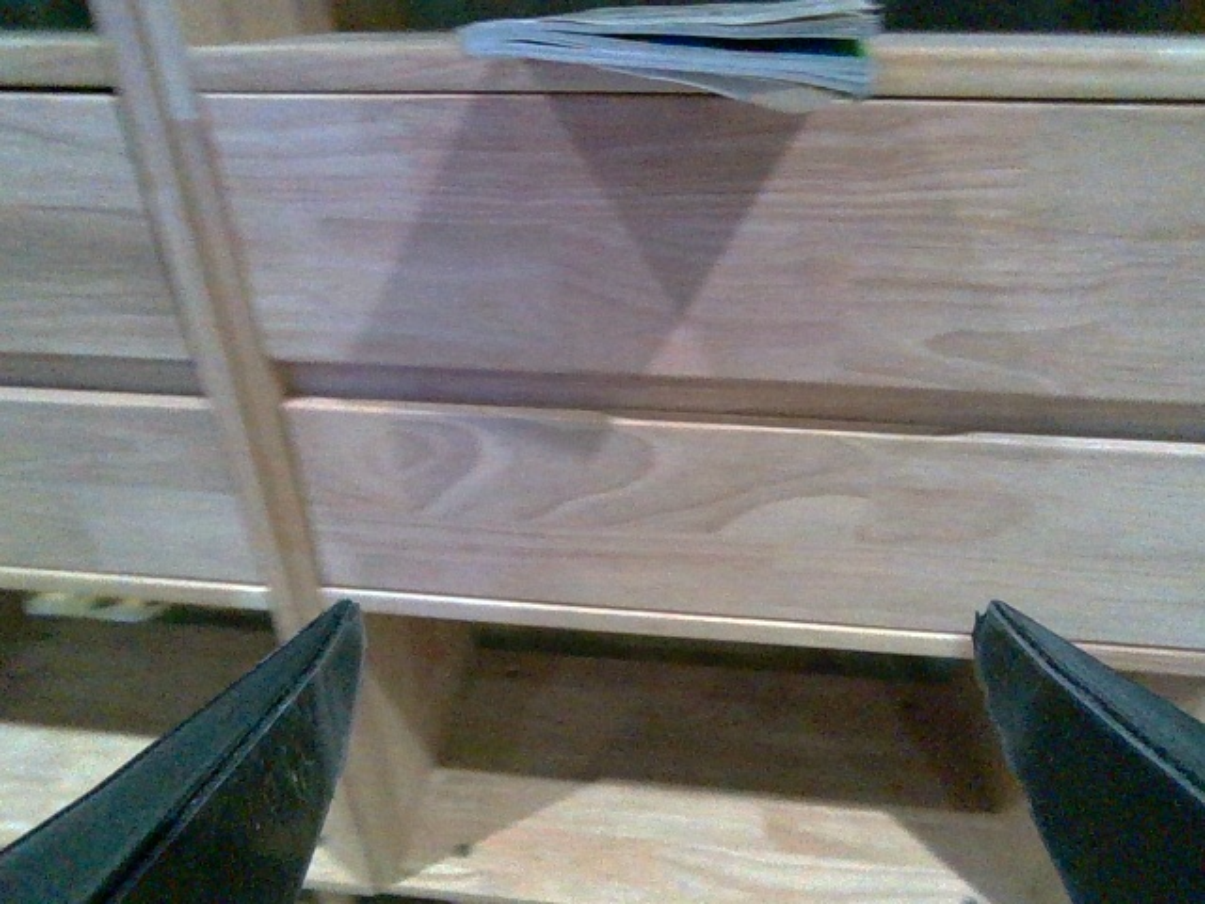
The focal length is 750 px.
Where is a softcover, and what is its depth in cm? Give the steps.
Location: (701, 48)
Edge pixels: (477, 56), (870, 56)
Span in pixels = 870 - 477 = 393 px
Physical span ≈ 16.0 cm
Depth = focal length × physical span / span in pixels = 750 × 16.0 / 393 = 30.5 cm
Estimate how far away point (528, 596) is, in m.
0.497
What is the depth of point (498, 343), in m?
0.397
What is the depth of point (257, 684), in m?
0.081
